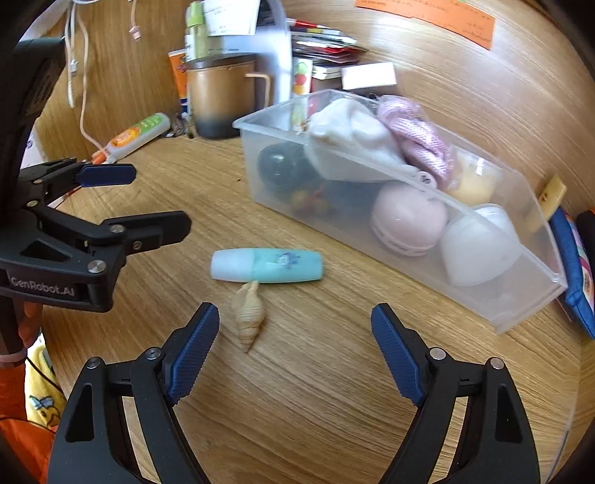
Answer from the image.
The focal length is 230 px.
What distance separates the shell from the camera?
0.124 meters.
Check the length of the shell.
0.032 meters.
